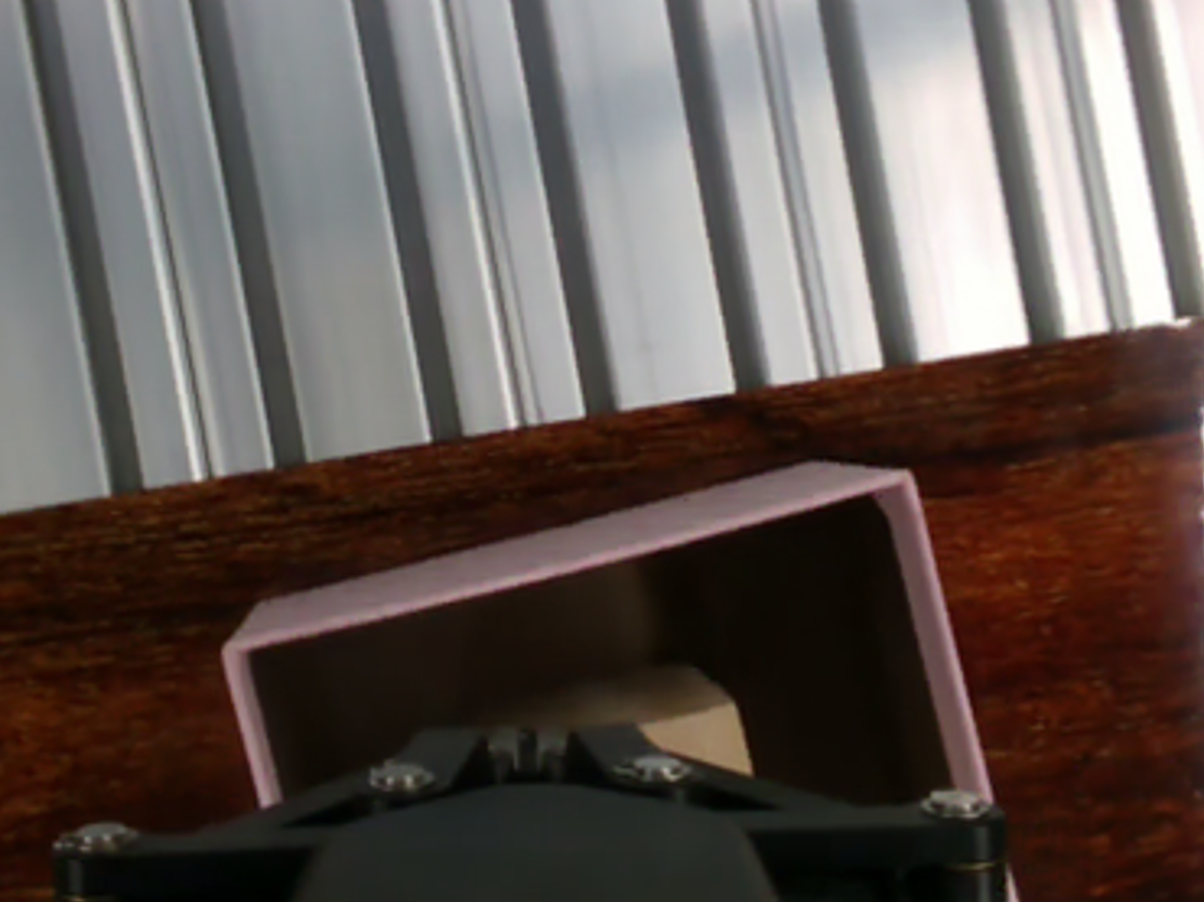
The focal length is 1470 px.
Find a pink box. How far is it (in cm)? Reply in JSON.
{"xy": [763, 581], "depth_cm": 37.7}
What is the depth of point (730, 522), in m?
0.308
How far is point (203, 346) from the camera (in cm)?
37.0
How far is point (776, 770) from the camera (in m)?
0.375
